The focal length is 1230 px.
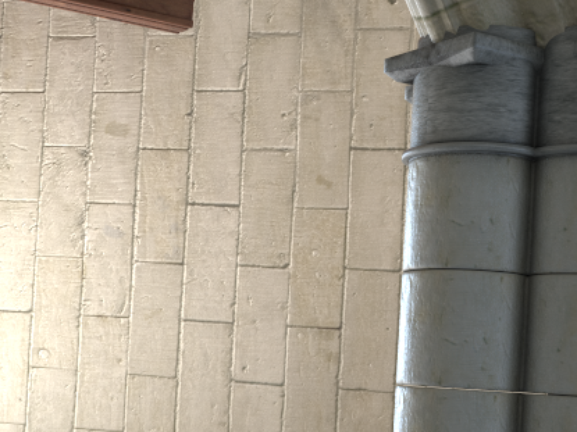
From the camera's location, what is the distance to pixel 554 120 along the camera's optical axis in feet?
8.12

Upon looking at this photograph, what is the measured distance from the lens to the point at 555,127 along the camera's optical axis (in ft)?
8.10

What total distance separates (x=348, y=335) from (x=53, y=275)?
182 cm

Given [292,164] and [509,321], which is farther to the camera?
[292,164]

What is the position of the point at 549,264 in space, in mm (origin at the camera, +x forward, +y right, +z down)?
(2431, 500, 96)

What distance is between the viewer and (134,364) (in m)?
7.17

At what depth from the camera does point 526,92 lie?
8.19 ft

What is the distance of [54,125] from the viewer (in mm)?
7468

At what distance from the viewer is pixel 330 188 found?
23.3 ft

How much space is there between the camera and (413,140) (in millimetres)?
2567

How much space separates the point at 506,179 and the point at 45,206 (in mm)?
5295

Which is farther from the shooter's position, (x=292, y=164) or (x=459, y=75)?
(x=292, y=164)

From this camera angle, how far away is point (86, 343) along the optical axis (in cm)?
724

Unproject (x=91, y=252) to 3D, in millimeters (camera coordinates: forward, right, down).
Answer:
(7316, -1180, 213)

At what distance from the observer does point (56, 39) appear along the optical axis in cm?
754

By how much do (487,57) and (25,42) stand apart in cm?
555

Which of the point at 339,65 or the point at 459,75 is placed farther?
the point at 339,65

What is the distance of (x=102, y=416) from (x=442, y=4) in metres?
5.12

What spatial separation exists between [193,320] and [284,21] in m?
1.81

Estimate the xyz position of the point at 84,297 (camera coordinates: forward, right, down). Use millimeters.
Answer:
(7285, -1220, 486)

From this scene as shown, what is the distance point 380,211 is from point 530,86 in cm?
454
